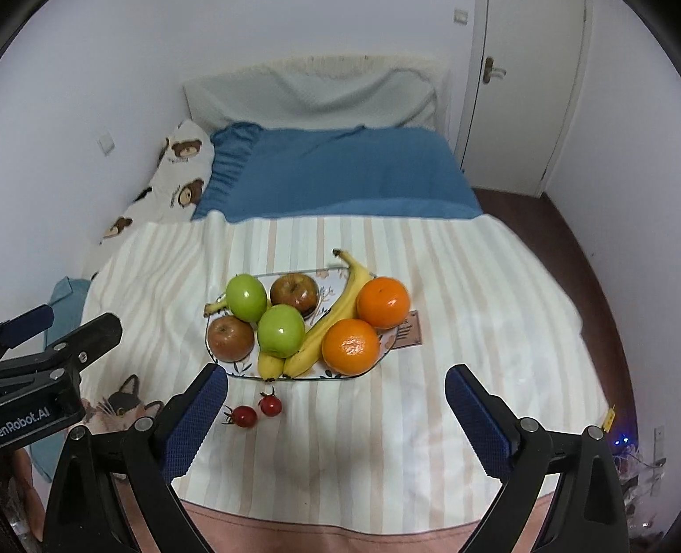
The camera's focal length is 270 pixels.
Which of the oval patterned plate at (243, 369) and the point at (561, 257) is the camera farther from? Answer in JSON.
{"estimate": "point at (561, 257)"}
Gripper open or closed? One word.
Open
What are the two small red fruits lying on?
They're lying on the striped bedspread.
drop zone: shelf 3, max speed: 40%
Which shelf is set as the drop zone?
The drop zone is shelf 3.
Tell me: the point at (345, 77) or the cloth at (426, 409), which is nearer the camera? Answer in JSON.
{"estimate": "cloth at (426, 409)"}
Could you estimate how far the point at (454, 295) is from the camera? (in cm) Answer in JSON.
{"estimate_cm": 33.0}
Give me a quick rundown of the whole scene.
A bedroom with a bed under a pale striped cover, a blue section near the headboard and a white door at the back right. There's fruit on the bed, most of it on a patterned plate. Black gripper parts come in from the bottom of the view.
